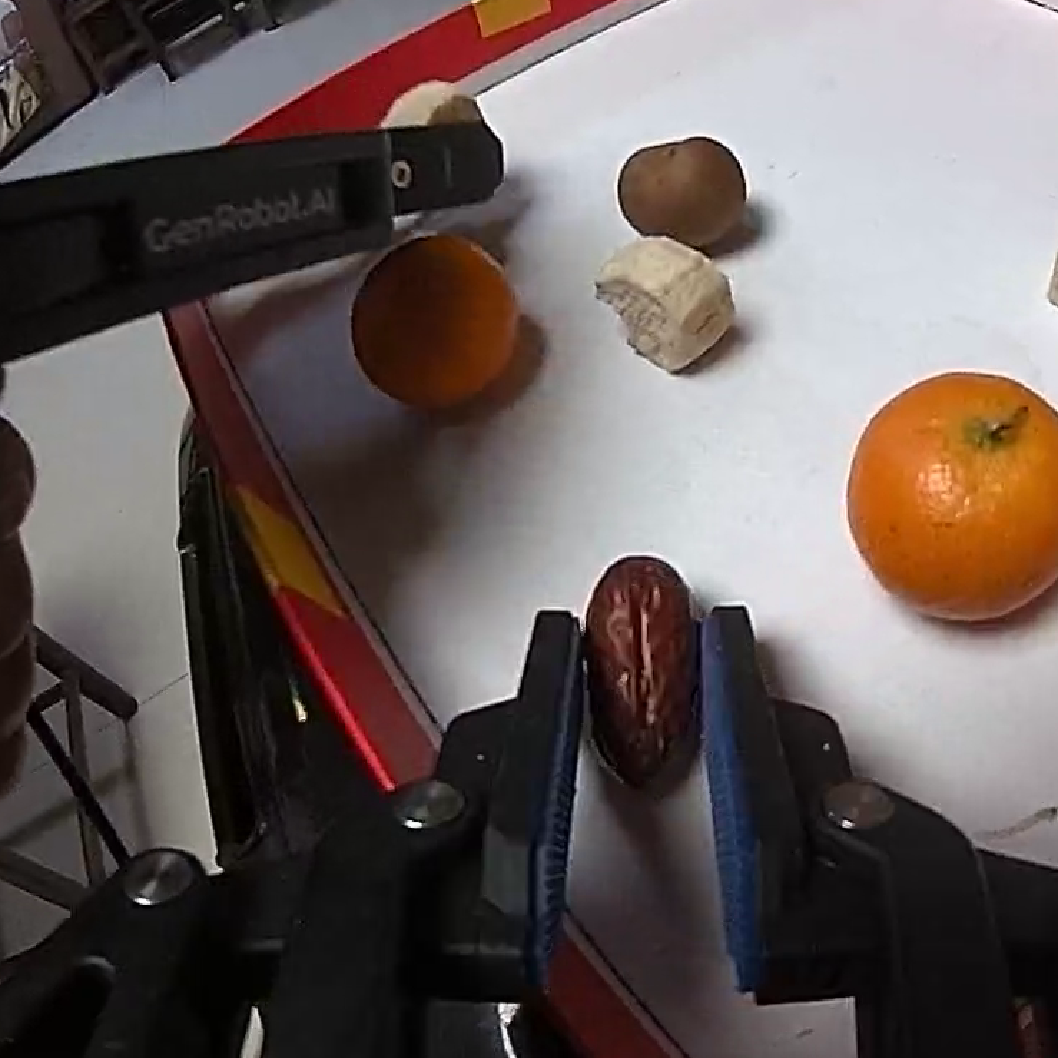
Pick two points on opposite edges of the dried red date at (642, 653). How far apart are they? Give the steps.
Physical span ≈ 3.3 cm
Opposite edges: (642, 557), (642, 789)
Span in pixels = 789 − 557 = 232 px
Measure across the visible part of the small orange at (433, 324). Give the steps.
Physical span ≈ 3.2 cm
Opposite edges: (355, 361), (511, 289)
Span in pixels = √((511 − 355)² + (361 − 289)²) = 172 px
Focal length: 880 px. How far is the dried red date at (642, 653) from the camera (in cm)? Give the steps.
Depth = focal length × physical span / span in pixels = 880 × 3.3 / 232 = 12.5 cm
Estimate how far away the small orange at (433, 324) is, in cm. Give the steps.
Depth = focal length × physical span / span in pixels = 880 × 3.2 / 172 = 16.4 cm
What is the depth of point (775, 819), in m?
0.075
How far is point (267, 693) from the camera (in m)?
0.149
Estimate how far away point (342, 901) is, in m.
0.063
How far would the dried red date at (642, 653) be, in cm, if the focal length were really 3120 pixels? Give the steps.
Depth = focal length × physical span / span in pixels = 3120 × 3.3 / 232 = 44.4 cm
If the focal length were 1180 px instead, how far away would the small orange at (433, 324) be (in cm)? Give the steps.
Depth = focal length × physical span / span in pixels = 1180 × 3.2 / 172 = 22.0 cm
